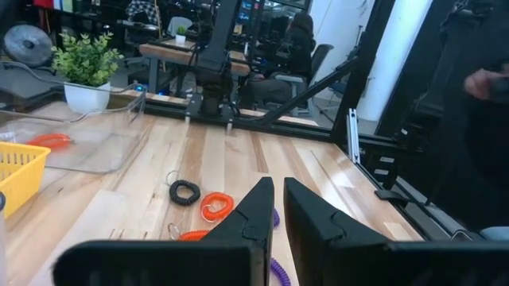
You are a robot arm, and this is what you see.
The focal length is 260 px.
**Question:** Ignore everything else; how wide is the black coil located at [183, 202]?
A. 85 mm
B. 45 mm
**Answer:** B

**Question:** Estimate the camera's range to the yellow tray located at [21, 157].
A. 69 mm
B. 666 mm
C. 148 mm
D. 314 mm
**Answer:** D

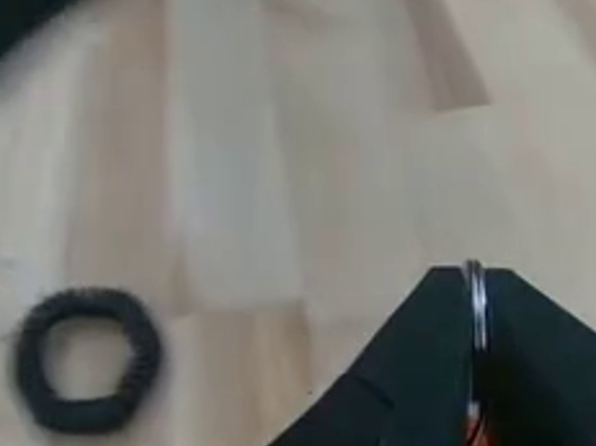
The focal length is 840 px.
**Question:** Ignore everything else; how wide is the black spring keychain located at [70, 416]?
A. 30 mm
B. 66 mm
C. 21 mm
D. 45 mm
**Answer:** D

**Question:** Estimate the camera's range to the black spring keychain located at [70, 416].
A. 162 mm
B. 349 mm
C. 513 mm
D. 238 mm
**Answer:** D

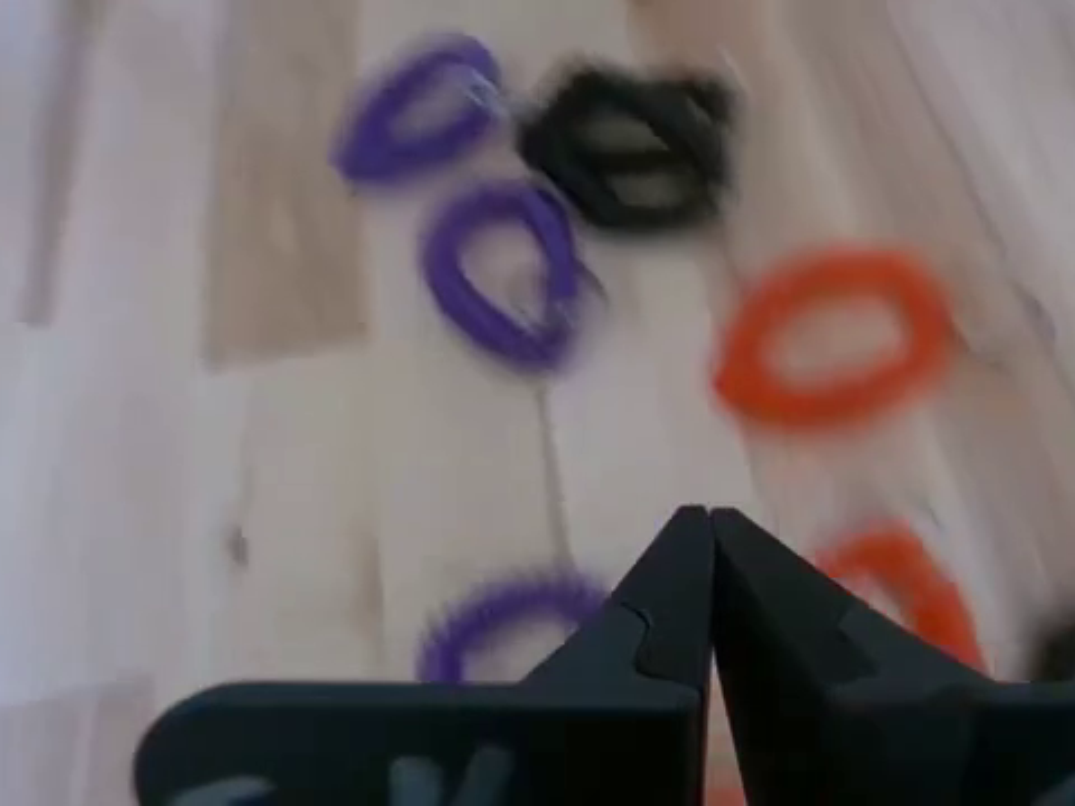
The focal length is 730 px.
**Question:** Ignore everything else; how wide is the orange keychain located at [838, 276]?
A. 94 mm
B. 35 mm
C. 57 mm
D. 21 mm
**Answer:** C

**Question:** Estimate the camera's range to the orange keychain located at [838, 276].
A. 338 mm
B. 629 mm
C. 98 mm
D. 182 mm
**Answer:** D

